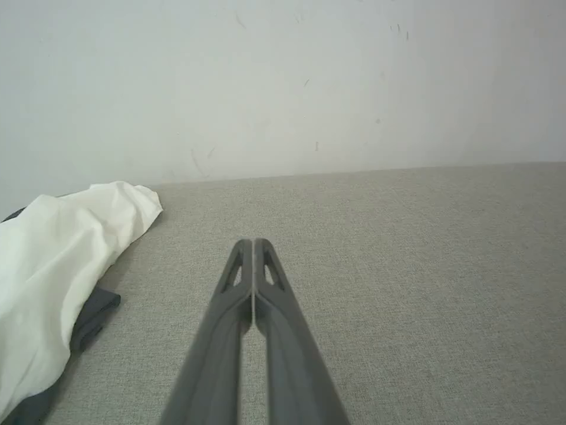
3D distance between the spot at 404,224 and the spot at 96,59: 56.9 cm
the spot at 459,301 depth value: 26.9 cm
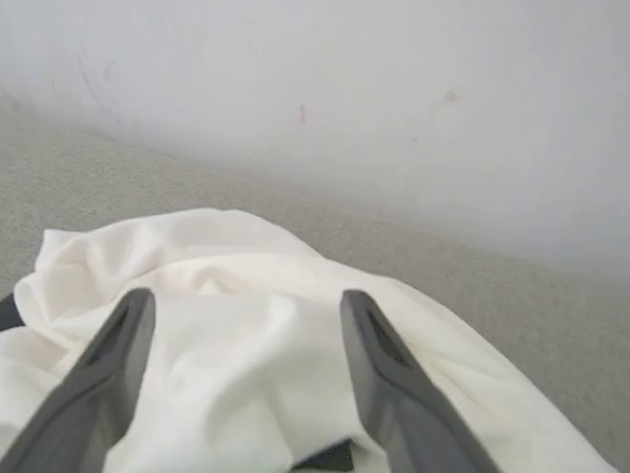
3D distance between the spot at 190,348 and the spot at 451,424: 11.7 cm
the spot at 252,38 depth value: 39.7 cm
